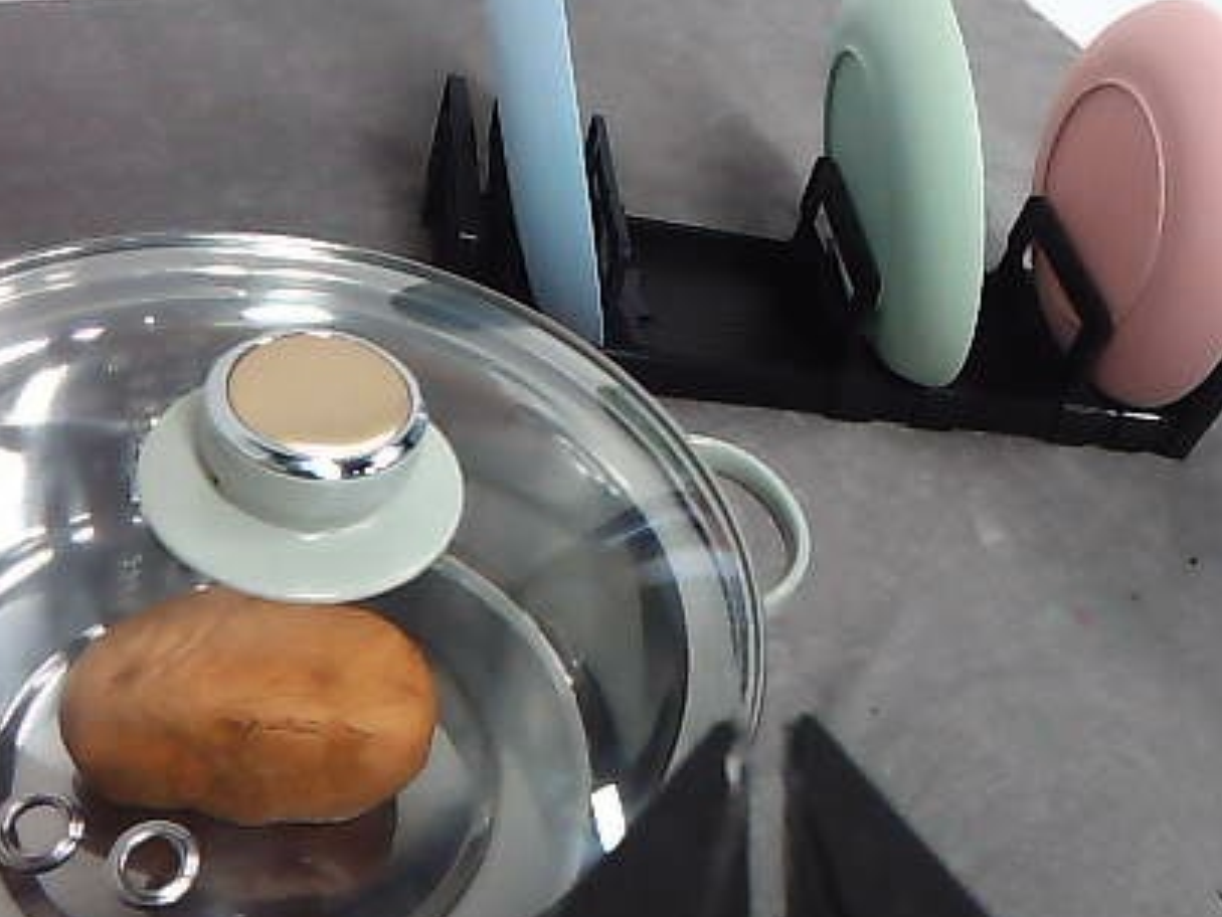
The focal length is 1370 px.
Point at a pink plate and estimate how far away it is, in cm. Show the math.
Pixel: (1151, 167)
Endpoints: (1152, 4), (1152, 405)
Size in pixels = 405 - 4 = 401 px
Physical size ≈ 19.4 cm
Distance = focal length × physical size / size in pixels = 1370 × 19.4 / 401 = 66.3 cm
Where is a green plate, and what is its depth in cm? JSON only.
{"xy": [903, 122], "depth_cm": 57.3}
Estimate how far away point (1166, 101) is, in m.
0.62
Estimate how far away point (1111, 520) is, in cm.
68.6
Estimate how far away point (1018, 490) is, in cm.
67.8
